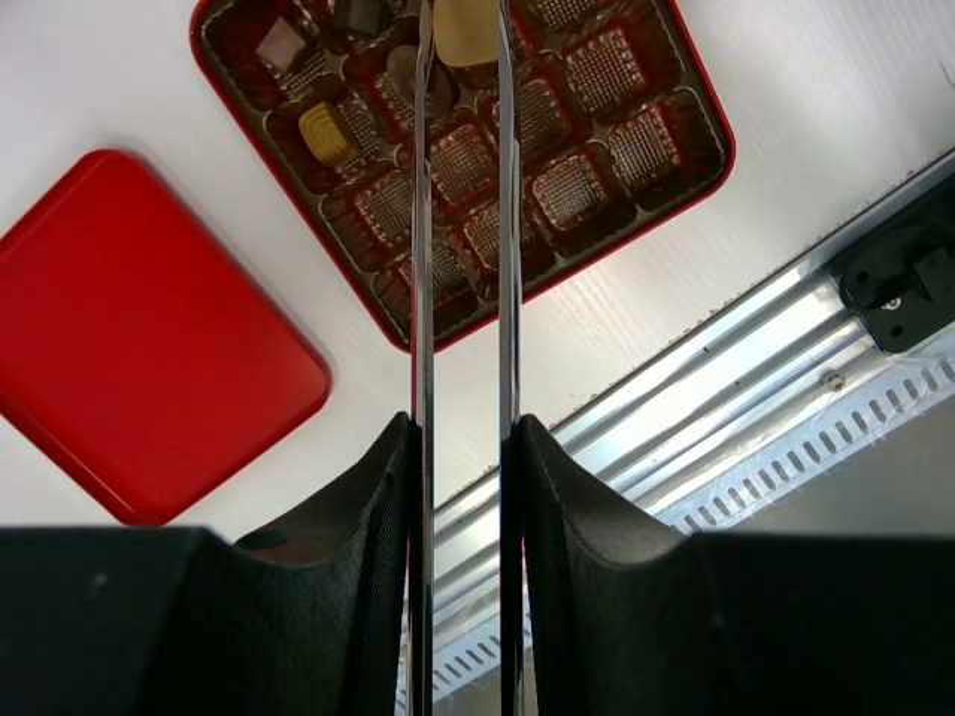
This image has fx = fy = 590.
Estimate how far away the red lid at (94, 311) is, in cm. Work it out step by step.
Actual span ≈ 18.7 cm
Endpoints: (16, 225), (238, 467)
Span in pixels = sqrt((238 - 16)^2 + (467 - 225)^2) = 328 px
Depth = focal length * actual span / span in pixels = 590 * 18.7 / 328 = 33.6 cm
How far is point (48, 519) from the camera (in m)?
0.401
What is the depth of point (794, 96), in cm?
29.5
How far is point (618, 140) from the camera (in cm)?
29.6
